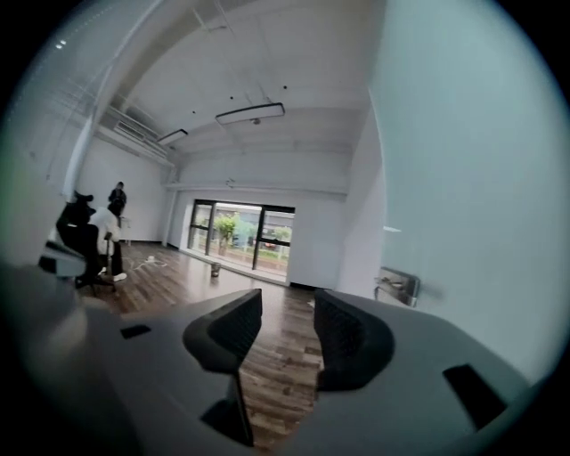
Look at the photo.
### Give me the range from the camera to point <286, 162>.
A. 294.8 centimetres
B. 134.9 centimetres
A

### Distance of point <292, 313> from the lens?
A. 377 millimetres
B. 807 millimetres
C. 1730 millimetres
C

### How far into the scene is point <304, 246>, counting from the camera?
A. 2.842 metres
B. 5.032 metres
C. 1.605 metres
A

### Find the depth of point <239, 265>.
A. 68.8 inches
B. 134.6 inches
B

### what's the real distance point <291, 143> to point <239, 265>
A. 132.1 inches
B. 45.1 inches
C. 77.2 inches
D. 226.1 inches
A

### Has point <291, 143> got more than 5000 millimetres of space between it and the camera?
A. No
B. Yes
A

